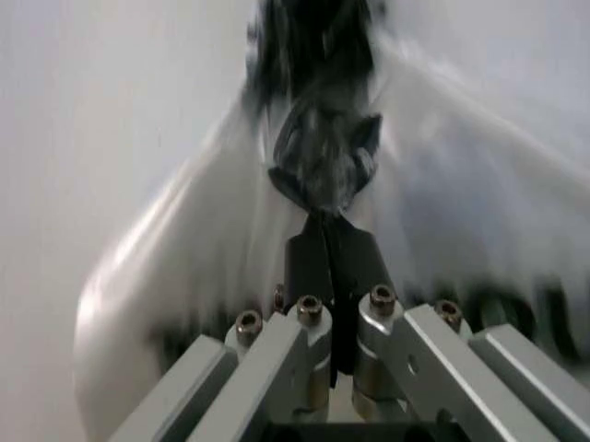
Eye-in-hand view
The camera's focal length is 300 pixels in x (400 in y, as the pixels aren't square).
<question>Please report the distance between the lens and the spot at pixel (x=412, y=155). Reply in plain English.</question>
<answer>About 16.0 centimetres.</answer>
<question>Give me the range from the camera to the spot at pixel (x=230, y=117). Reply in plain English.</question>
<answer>Close to 19.9 centimetres.</answer>
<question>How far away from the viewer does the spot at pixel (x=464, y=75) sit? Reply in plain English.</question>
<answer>The depth is 16.7 centimetres.</answer>
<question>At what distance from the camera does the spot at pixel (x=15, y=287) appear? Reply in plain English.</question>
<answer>Looks like 30.6 centimetres.</answer>
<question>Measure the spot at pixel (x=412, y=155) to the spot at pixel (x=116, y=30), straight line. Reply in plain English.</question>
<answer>My estimate is 24.3 centimetres.</answer>
